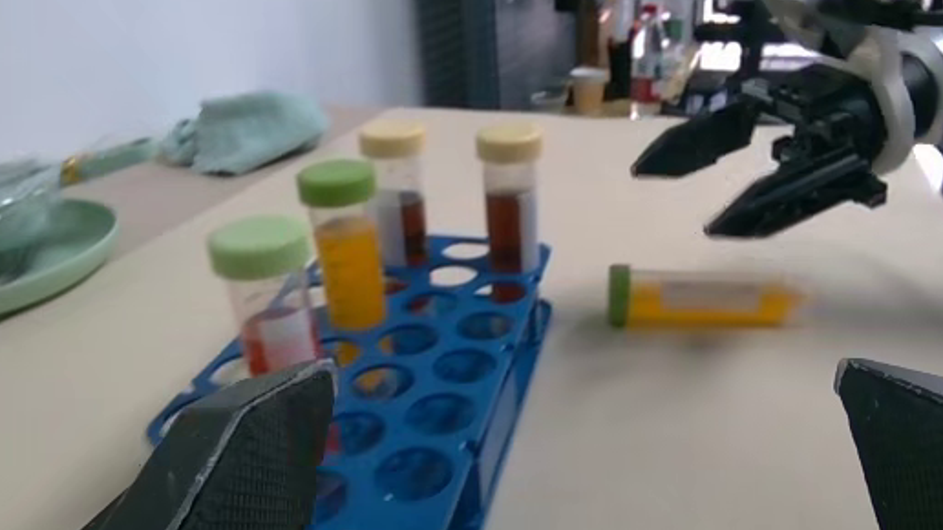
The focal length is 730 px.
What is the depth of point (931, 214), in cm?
58.1
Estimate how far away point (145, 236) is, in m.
0.574
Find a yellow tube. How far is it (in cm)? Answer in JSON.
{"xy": [702, 295], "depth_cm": 40.4}
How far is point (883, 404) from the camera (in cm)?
8.8
